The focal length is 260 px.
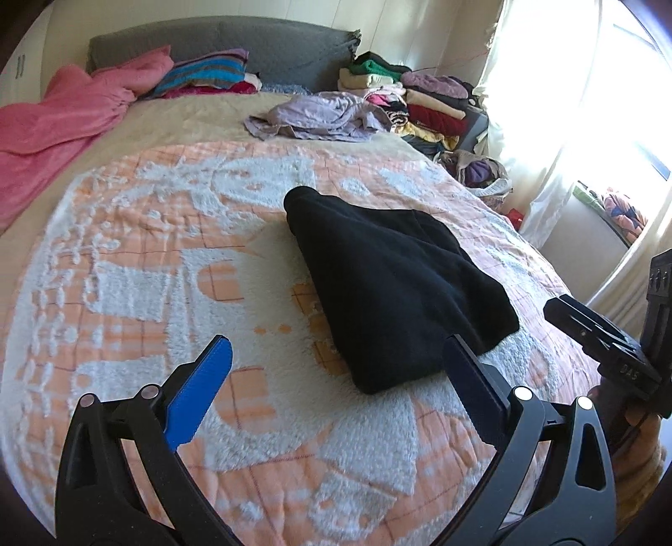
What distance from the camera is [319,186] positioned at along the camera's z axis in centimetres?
43.8

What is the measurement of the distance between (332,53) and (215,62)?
891mm

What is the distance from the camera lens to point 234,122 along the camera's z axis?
705 millimetres

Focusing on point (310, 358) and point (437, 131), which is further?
point (437, 131)

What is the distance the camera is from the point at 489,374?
72mm

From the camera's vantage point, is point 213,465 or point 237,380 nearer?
point 213,465

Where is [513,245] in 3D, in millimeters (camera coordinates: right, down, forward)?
(385, -48, 463)

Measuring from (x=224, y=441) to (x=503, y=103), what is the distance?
7.419ft

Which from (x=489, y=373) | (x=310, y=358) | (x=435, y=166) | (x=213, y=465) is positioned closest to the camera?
(x=489, y=373)

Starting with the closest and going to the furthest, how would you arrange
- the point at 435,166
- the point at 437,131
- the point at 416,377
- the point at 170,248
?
the point at 416,377
the point at 170,248
the point at 435,166
the point at 437,131

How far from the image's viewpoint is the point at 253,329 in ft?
0.70

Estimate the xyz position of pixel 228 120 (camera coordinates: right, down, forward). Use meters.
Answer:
(-0.358, -0.493, 0.713)

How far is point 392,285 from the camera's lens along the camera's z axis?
0.676 ft

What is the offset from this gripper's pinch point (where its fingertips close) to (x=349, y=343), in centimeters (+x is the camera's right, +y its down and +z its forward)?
(1.1, 2.2, 5.6)

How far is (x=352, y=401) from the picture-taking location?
18.2cm

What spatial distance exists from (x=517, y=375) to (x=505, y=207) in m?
1.64

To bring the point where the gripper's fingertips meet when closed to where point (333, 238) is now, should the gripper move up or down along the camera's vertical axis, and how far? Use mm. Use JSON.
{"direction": "up", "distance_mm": 61}

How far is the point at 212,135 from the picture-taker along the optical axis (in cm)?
58.0

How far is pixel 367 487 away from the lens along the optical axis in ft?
0.44

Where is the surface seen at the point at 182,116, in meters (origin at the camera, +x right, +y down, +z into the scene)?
(-0.559, -0.551, 0.707)

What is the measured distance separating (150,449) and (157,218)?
33.2cm

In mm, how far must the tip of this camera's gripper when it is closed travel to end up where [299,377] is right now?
85

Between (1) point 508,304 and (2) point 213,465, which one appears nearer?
(2) point 213,465

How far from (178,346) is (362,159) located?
1.879 feet

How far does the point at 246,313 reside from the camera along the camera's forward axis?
224 mm

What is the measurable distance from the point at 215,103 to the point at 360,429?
1.30 m

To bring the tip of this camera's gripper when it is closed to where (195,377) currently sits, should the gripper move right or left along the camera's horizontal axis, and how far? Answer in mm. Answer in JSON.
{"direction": "left", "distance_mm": 49}
